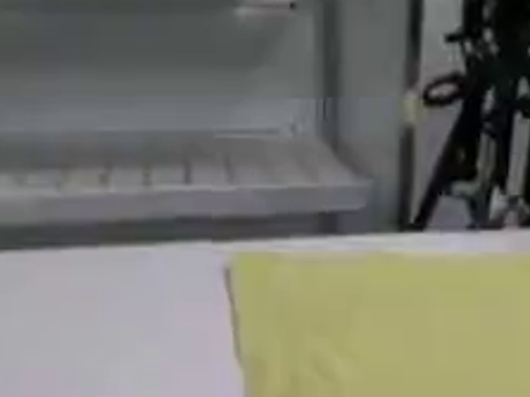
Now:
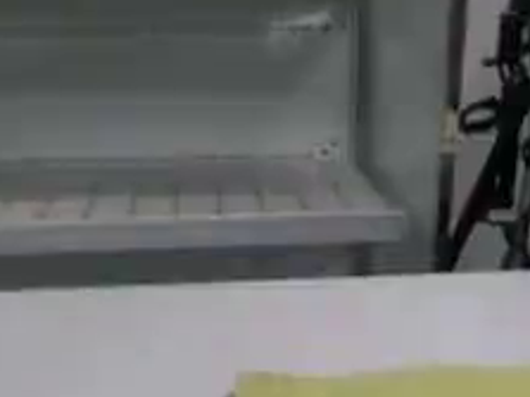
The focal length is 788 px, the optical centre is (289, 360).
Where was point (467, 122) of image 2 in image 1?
[431, 96]
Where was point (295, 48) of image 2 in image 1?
[263, 24]
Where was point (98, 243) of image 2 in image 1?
[72, 215]
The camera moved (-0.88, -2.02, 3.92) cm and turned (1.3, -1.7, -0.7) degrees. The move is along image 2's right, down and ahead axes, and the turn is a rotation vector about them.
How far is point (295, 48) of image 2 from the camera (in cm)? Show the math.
Same point in image 1: (263, 24)
Lens distortion: small
With the camera's turn undone = (263, 24) rotated by (-1.3, 1.7, 0.7) degrees = (290, 45)
Shift in x = 290 - 295 = -5 px, too small to triangulate
Depth: about 129.7 cm
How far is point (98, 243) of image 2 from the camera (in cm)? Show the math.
Same point in image 1: (72, 215)
Lens distortion: small
With the camera's turn undone = (72, 215) rotated by (-1.3, 1.7, 0.7) degrees = (99, 232)
Shift in y = 232 - 243 = -11 px
Pixels from centre = 232 - 360 = -128 px
Depth = (focal length * move down - pixels from centre * move ahead) / shift = (788 * (-2.02) - (-128) * 3.92) / (-11) = (-1591.76 - (-501.76)) / (-11) = -1090 / (-11) = 99.1 cm
